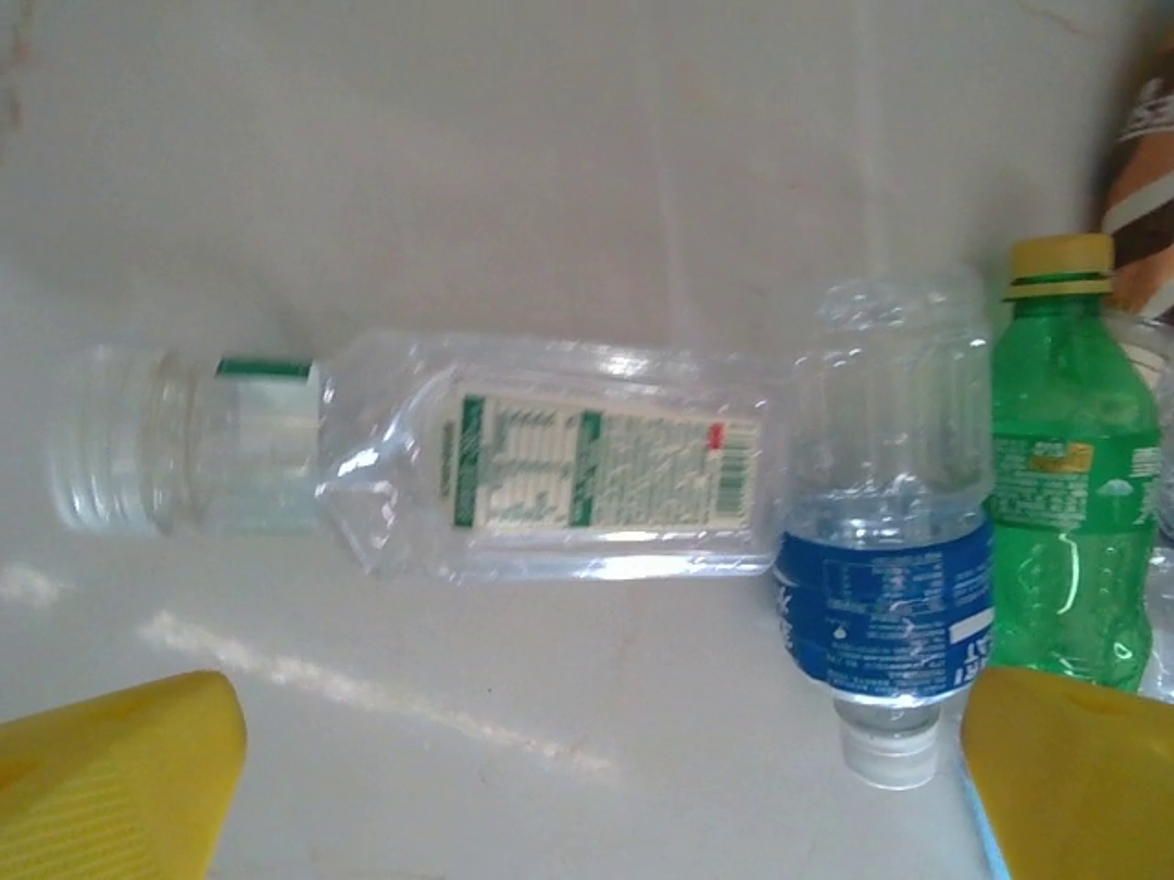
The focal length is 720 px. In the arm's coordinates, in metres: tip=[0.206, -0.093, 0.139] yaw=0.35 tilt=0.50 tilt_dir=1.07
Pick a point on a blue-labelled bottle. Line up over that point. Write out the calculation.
Blue-labelled bottle: at (890, 587)
Going straight down, the gripper lands at: (481, 565)
Error right in the image ~ 0.113 m
Error up in the image ~ -0.021 m
Image right, in the arm's axes = (cos(yaw), sin(yaw)) = (cos(0.35), sin(0.35)) = (0.939, 0.343)
Image up, in the arm's axes = (-sin(yaw), cos(yaw)) = (-0.343, 0.939)
Move = error right * image right + error up * image up = 0.113 * (0.939, 0.343) + (-0.021) * (-0.343, 0.939) = (0.113, 0.019) m
New position = tip + move = (0.206, -0.093) + (0.113, 0.019) = (0.319, -0.074) m
Distance to move = sqrt(0.113**2 + 0.019**2) = 0.115 m
Lined up before moving (within 0.02 m)? 0.115 >= 0.02, so no
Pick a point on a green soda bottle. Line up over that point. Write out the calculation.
Green soda bottle: at (1074, 532)
Going straight down, the gripper lands at: (481, 565)
Error right in the image ~ 0.188 m
Error up in the image ~ -0.014 m, ignoring height (the point only appears above the landing spot because of the viewpoint)
Image right, in the arm's axes = (cos(yaw), sin(yaw)) = (cos(0.35), sin(0.35)) = (0.939, 0.343)
Image up, in the arm's axes = (-sin(yaw), cos(yaw)) = (-0.343, 0.939)
Move = error right * image right + error up * image up = 0.188 * (0.939, 0.343) + (-0.014) * (-0.343, 0.939) = (0.181, 0.051) m
New position = tip + move = (0.206, -0.093) + (0.181, 0.051) = (0.387, -0.042) m
Distance to move = sqrt(0.181**2 + 0.051**2) = 0.188 m
Lined up before moving (within 0.02 m)? 0.188 >= 0.02, so no
